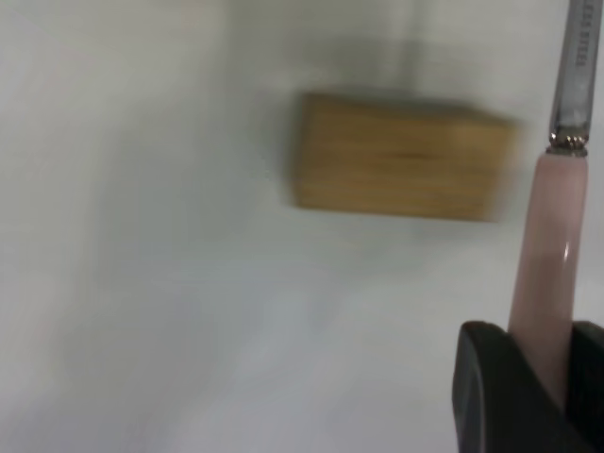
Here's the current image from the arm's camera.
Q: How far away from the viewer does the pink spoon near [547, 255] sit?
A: 11.2 cm.
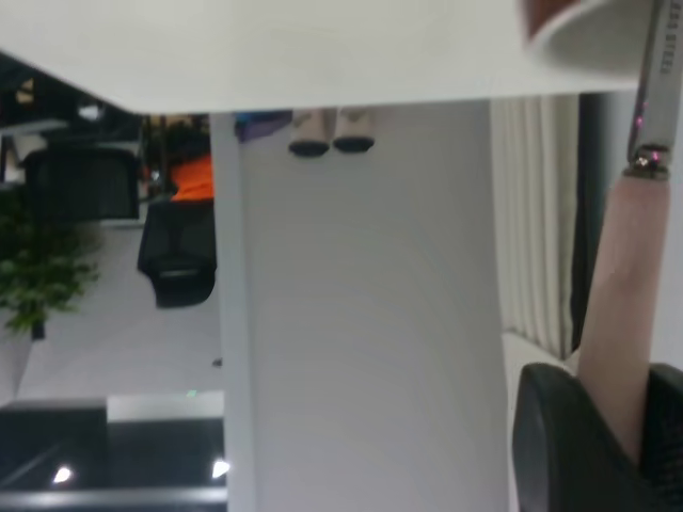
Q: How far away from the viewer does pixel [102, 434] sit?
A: 383.8 cm.
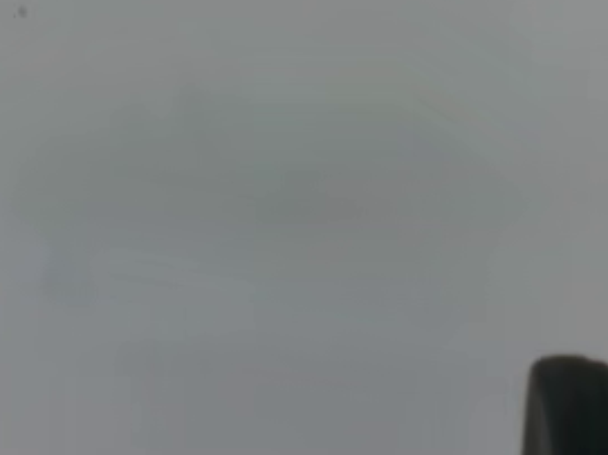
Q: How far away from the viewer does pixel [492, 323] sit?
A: 49.1 cm.
